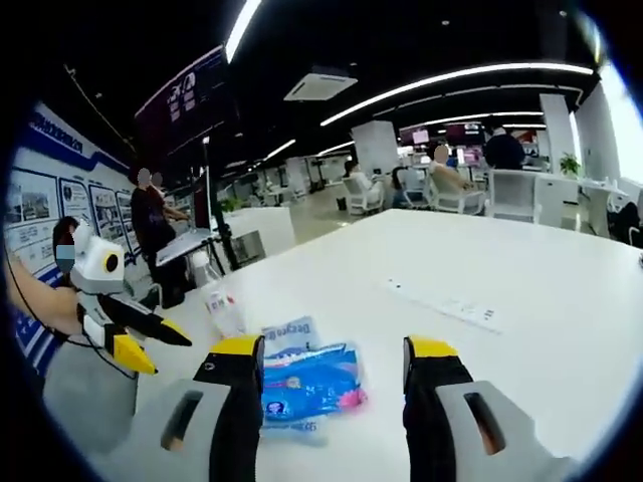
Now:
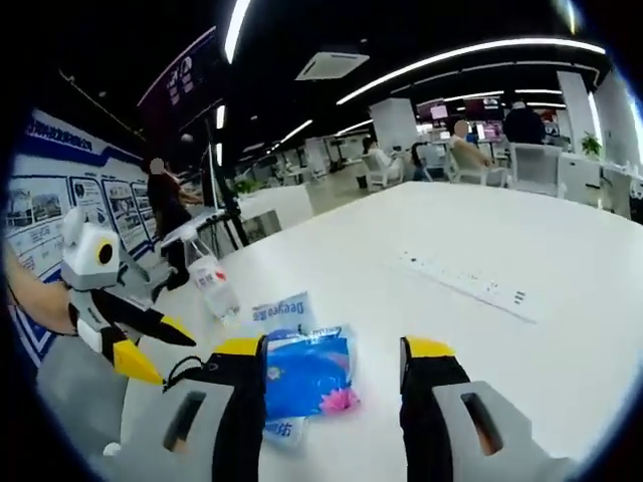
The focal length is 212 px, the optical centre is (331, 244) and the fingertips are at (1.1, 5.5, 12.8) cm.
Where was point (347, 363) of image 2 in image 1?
[356, 369]
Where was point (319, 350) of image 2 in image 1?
[330, 361]
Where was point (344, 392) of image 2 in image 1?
[354, 392]
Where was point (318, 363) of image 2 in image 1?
[331, 370]
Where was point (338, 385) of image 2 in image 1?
[349, 387]
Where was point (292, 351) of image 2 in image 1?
[306, 364]
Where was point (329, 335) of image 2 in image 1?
[335, 350]
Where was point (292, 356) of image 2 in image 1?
[307, 367]
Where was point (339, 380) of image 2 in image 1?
[349, 383]
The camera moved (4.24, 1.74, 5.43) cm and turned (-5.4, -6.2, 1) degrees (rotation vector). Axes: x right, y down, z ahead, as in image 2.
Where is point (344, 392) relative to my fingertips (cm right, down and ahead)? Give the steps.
Same point in image 1: (354, 392)
Lens distortion: too large to triangulate
Depth ≈ 15.6 cm
Right of the camera ≈ 1.1 cm
Down from the camera ≈ 13.2 cm
From the fingertips = (right, down, depth) − fingertips = (1.1, 13.2, 15.6) − (1.1, 5.5, 12.8) = (0.0, 7.7, 2.8) cm
Between the fingers? no
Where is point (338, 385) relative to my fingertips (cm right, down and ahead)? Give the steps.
Same point in image 1: (349, 387)
Lens distortion: too large to triangulate
Depth ≈ 16.3 cm
Right of the camera ≈ 0.6 cm
Down from the camera ≈ 12.8 cm
From the fingertips = (right, down, depth) − fingertips = (0.6, 12.8, 16.3) − (1.1, 5.5, 12.8) = (-0.5, 7.3, 3.5) cm
Between the fingers? no
